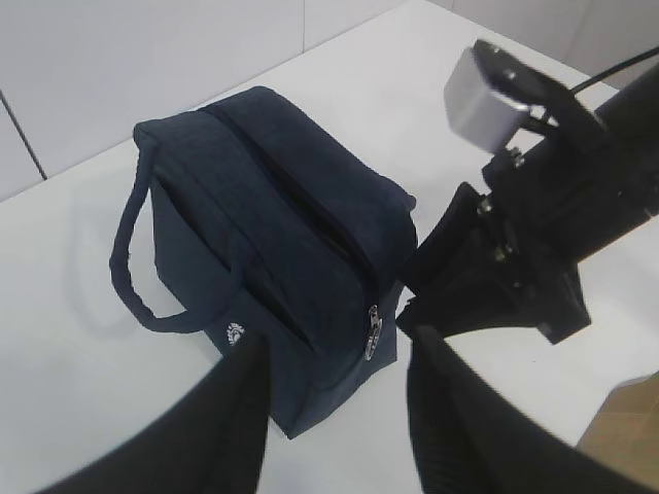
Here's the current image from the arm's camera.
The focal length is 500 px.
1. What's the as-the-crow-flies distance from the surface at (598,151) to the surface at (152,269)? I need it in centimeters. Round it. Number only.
40
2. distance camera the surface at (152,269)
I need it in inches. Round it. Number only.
20
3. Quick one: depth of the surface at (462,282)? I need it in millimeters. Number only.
280
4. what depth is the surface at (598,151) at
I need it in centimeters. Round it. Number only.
24
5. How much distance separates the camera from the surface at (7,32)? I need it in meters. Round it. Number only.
0.42
